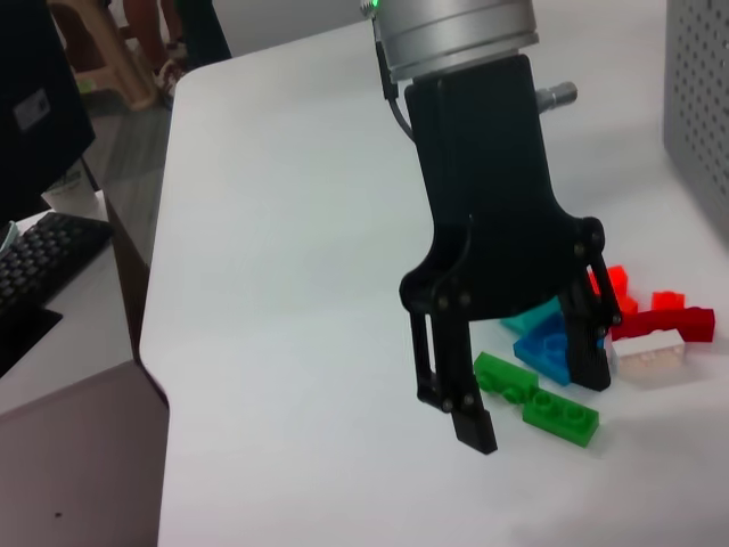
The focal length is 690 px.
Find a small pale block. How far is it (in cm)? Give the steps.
Location: (656, 350)
Opposite edges: (644, 336), (651, 371)
Span in pixels = sqrt((651 - 644)^2 + (371 - 336)^2) = 36 px
Real span: about 1.7 cm
Depth = focal length * real span / span in pixels = 690 * 1.7 / 36 = 32.6 cm
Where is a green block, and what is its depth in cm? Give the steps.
Location: (550, 413)
Opposite edges: (553, 433), (568, 400)
Span in pixels = sqrt((568 - 553)^2 + (433 - 400)^2) = 36 px
Real span: about 1.7 cm
Depth = focal length * real span / span in pixels = 690 * 1.7 / 36 = 32.6 cm
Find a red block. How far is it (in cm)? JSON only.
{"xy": [664, 301], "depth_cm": 35.8}
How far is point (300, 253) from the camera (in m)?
0.465
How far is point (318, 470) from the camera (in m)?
0.343
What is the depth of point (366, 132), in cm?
55.5
